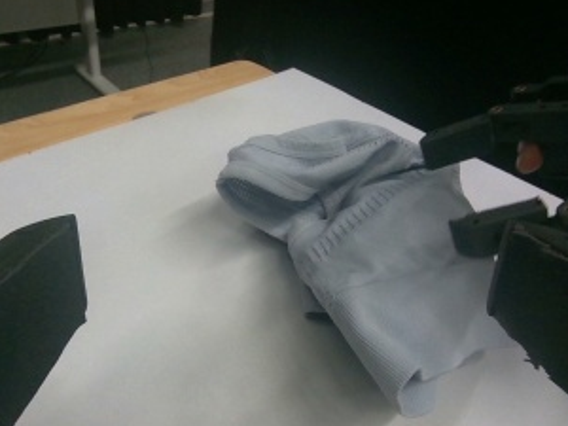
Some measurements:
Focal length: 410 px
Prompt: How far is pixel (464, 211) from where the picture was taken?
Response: 0.278 meters

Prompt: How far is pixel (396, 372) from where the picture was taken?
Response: 0.203 meters

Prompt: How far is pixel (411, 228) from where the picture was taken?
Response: 0.267 meters

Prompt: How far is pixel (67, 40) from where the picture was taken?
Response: 2.016 meters

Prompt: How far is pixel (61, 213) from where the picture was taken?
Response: 0.325 meters

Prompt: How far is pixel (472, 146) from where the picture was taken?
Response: 0.266 meters

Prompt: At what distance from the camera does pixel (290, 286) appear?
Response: 0.314 meters

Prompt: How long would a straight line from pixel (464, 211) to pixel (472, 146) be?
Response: 0.042 meters

